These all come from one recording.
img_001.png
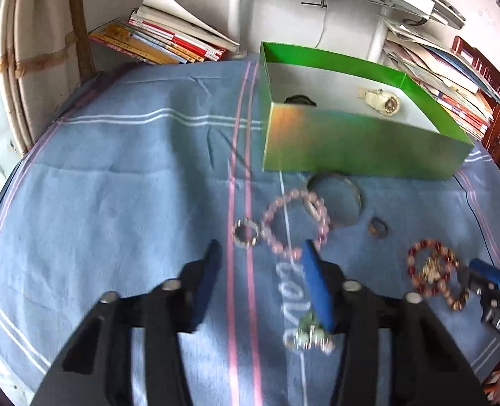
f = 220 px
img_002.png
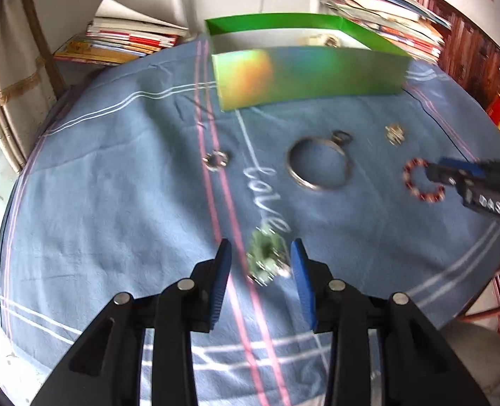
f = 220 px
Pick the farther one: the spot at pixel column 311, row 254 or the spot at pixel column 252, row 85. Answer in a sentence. When the spot at pixel column 311, row 254 and the spot at pixel column 252, row 85 are compared by camera distance, the farther is the spot at pixel column 252, row 85.
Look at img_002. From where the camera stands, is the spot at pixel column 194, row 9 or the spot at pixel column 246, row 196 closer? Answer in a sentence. Measured from the camera, the closer of the spot at pixel column 194, row 9 and the spot at pixel column 246, row 196 is the spot at pixel column 246, row 196.
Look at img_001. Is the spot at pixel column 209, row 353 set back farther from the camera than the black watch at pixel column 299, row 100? Nope
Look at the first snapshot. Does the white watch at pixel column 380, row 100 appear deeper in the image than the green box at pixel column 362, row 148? Yep
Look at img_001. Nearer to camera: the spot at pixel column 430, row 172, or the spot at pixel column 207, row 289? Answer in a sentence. From the camera's viewpoint, the closer of the spot at pixel column 430, row 172 and the spot at pixel column 207, row 289 is the spot at pixel column 207, row 289.
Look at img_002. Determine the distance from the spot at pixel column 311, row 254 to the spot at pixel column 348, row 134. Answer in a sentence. The spot at pixel column 311, row 254 and the spot at pixel column 348, row 134 are 13.9 centimetres apart.
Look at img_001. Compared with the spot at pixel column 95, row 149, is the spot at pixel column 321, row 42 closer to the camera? Nope
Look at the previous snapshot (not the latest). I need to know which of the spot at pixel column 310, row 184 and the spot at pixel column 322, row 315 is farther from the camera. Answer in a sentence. Out of the spot at pixel column 310, row 184 and the spot at pixel column 322, row 315, the one further from the camera is the spot at pixel column 310, row 184.
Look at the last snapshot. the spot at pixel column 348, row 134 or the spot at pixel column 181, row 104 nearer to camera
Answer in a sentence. Looking at the spot at pixel column 348, row 134 and the spot at pixel column 181, row 104, the camera sits closer to the spot at pixel column 348, row 134.
